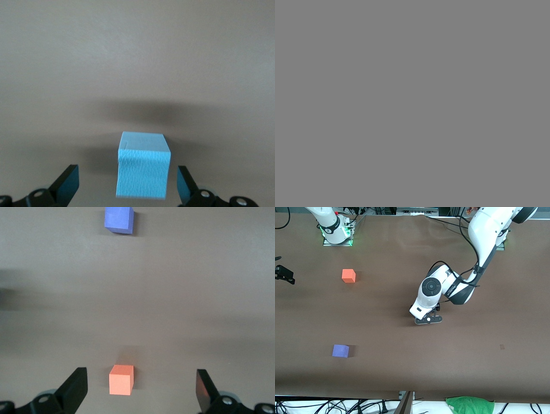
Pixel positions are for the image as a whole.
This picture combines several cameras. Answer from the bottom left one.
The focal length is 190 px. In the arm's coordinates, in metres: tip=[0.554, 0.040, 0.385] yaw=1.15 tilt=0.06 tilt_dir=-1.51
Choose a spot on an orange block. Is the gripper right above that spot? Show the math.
Orange block: pixel (121, 380)
Spot straight below the gripper: (157, 305)
Error right in the image ~ -0.105 m
Error up in the image ~ -0.206 m
Image right, in the arm's axes = (cos(yaw), sin(yaw)) = (cos(1.15), sin(1.15)) = (0.408, 0.913)
Image up, in the arm's axes = (-sin(yaw), cos(yaw)) = (-0.913, 0.408)
Move = error right * image right + error up * image up = -0.105 * (0.408, 0.913) + (-0.206) * (-0.913, 0.408) = (0.145, -0.180) m
Target = tip + move = (0.554, 0.040) + (0.145, -0.180) = (0.699, -0.140) m
Length of the move = sqrt(0.145**2 + (-0.180)**2) = 0.231 m
Lined up (within 0.02 m)? 0.231 >= 0.02, so no
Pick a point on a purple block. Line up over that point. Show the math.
Purple block: pixel (118, 217)
Spot straight below the gripper: (157, 305)
Error right in the image ~ -0.091 m
Error up in the image ~ 0.229 m
Image right, in the arm's axes = (cos(yaw), sin(yaw)) = (cos(1.15), sin(1.15)) = (0.408, 0.913)
Image up, in the arm's axes = (-sin(yaw), cos(yaw)) = (-0.913, 0.408)
Move = error right * image right + error up * image up = -0.091 * (0.408, 0.913) + 0.229 * (-0.913, 0.408) = (-0.246, 0.010) m
Target = tip + move = (0.554, 0.040) + (-0.246, 0.010) = (0.308, 0.050) m
Length of the move = sqrt((-0.246)**2 + 0.010**2) = 0.246 m
Lined up to begin with (within 0.02 m)? 0.246 >= 0.02, so no
